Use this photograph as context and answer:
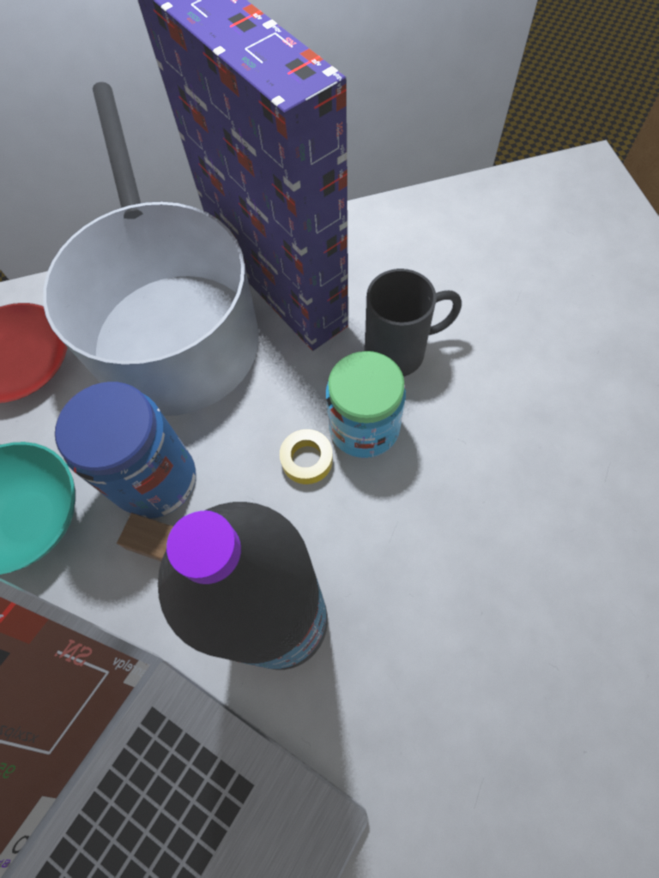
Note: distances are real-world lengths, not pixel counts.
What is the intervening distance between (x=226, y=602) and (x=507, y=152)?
2.092m

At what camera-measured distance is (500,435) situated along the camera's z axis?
60.1 centimetres

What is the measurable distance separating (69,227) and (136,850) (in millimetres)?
936

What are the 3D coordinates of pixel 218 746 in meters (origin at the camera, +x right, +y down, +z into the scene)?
(-0.095, 0.263, 0.482)

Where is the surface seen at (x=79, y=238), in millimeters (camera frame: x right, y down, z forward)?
(-262, -210, 590)

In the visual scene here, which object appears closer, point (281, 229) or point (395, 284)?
point (281, 229)

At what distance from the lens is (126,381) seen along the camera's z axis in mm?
553

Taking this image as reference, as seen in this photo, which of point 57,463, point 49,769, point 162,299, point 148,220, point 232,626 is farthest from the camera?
point 162,299

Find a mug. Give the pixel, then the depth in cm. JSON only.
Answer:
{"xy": [404, 305], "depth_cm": 61.8}

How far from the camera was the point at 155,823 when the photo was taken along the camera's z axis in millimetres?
460

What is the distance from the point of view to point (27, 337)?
0.670m

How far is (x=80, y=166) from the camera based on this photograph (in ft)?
2.945

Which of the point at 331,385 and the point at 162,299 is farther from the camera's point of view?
the point at 162,299

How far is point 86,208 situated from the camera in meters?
0.968

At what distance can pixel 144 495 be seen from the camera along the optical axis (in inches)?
20.23

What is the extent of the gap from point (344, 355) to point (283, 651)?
1.230 ft

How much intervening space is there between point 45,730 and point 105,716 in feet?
0.167

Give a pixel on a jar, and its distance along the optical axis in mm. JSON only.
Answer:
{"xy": [365, 404], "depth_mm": 513}

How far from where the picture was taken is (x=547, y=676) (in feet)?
1.658
